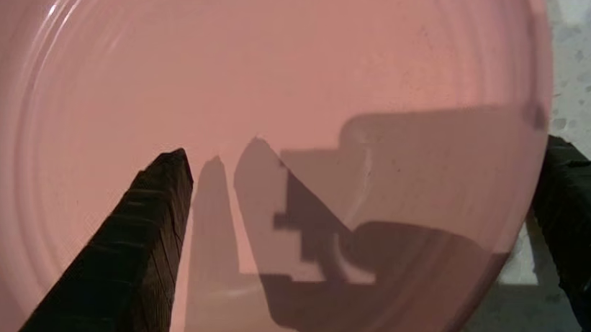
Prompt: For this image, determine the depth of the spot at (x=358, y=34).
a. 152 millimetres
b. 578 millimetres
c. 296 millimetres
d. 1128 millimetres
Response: a. 152 millimetres

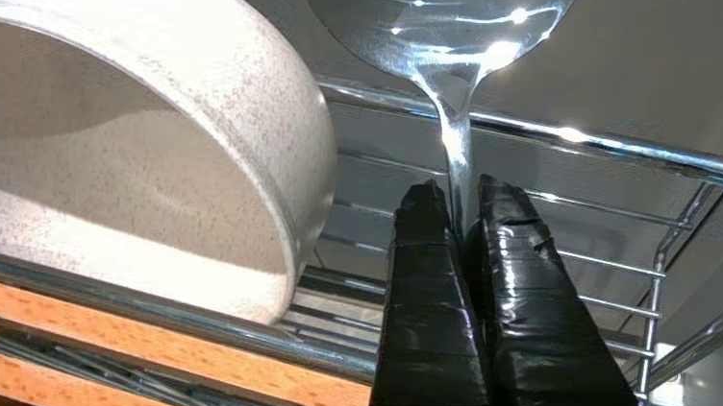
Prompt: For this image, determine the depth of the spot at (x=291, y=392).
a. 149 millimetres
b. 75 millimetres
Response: a. 149 millimetres

